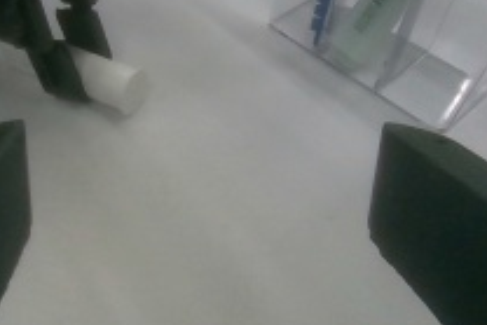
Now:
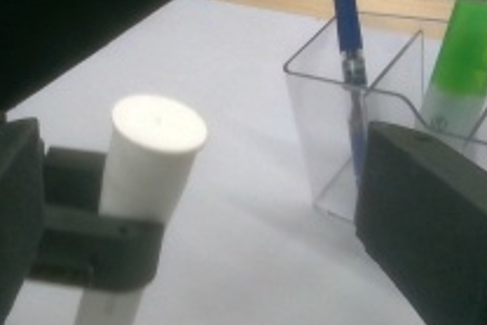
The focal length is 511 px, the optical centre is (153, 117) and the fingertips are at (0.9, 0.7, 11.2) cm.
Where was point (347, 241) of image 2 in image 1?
[289, 57]
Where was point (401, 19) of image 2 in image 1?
out of view
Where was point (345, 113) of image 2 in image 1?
out of view
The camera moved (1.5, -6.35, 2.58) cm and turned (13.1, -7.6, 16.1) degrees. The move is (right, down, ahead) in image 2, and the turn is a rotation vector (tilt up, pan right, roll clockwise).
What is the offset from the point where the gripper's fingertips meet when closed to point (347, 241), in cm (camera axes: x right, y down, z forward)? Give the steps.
Match in image 1: (289, 57)
Lens distortion: small
Corrected for the turn = (289, 57) rotated by (-13.1, 7.6, -16.1) degrees = (356, 126)
Disparity in y = 126 − 241 = -115 px
Pixels from centre = 126 − 117 = 9 px
Depth = (focal length × move down − pixels from centre × move ahead) / disparity = (511 × (-6.35) − 9 × 2.58) / (-115) = (-3244.85 − 23.22) / (-115) = -3268.07 / (-115) = 28.4 cm
Right of the camera = (x − centre x) × depth / focal length = (347 − 153) × 28.4 / 511 = 10.8 cm
Down from the camera = (y − centre y) × depth / focal length = (241 − 117) × 28.4 / 511 = 6.9 cm
From the fingertips = (right, down, depth) − fingertips = (10.8, 6.9, 28.4) − (0.9, 0.7, 11.2) = (9.9, 6.2, 17.2) cm
Is that point where the fingertips would close? no
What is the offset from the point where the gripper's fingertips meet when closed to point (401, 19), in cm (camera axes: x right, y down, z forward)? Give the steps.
Match in image 1: out of view, so can't triangulate
Depth by eye ≈ 25.4 cm
Right of the camera = (x − centre x) × depth / focal length = (401 − 153) × 25.4 / 511 = 12.3 cm
Down from the camera = (y − centre y) × depth / focal length = (19 − 117) × 25.4 / 511 = -4.9 cm
From the fingertips = (right, down, depth) − fingertips = (12.3, -4.9, 25.4) − (0.9, 0.7, 11.2) = (11.4, -5.6, 14.2) cm
Is that point where the fingertips would close? no
